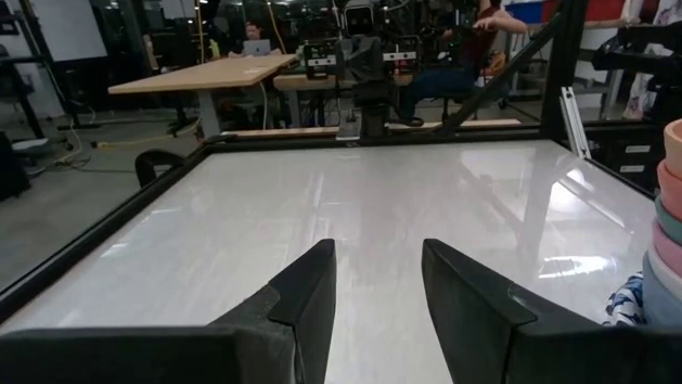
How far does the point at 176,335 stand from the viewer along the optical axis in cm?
3.5

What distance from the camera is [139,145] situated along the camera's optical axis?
11.188 feet

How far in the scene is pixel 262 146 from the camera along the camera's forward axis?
0.781m

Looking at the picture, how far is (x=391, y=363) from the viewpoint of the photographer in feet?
0.930

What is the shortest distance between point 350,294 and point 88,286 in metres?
0.274

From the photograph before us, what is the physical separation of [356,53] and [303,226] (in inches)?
10.40

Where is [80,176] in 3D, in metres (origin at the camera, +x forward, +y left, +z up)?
(2.691, 1.992, 0.120)

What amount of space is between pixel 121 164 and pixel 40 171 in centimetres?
56.2

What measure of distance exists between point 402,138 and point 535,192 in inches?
11.20

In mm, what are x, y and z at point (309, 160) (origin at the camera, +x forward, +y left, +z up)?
(747, 66, 68)

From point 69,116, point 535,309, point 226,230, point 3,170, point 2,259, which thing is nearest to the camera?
point 535,309

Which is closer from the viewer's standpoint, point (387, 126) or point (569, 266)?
point (569, 266)

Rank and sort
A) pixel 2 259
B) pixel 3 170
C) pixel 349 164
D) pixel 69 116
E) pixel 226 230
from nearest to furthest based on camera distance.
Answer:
pixel 226 230 → pixel 349 164 → pixel 2 259 → pixel 3 170 → pixel 69 116

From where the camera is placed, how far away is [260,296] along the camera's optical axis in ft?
0.229

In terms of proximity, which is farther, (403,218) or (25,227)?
(25,227)

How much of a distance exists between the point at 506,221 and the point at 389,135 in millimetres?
343

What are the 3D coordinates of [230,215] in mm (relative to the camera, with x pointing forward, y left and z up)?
(518, 162, -34)

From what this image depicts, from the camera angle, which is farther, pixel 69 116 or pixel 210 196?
pixel 69 116

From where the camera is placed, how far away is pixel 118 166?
2.910 metres

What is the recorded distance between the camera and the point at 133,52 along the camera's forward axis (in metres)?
3.616

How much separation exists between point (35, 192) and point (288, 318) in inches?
123.51

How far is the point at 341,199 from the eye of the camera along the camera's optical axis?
1.877 feet

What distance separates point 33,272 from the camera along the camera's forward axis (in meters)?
0.372
